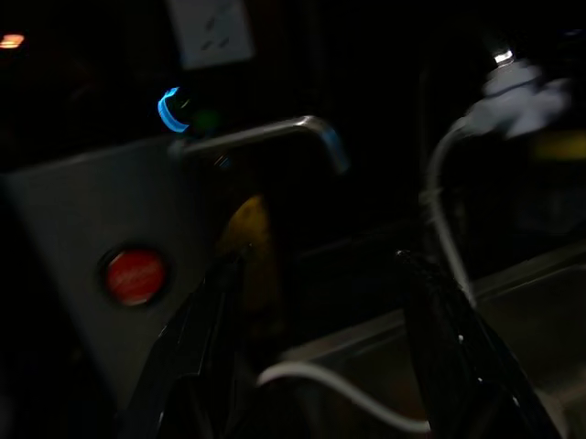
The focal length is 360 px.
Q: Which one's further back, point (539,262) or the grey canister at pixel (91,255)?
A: point (539,262)
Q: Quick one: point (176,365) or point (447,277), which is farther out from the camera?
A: point (447,277)
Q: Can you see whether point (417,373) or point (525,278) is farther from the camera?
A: point (525,278)
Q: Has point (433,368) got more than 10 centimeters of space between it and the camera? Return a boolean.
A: False
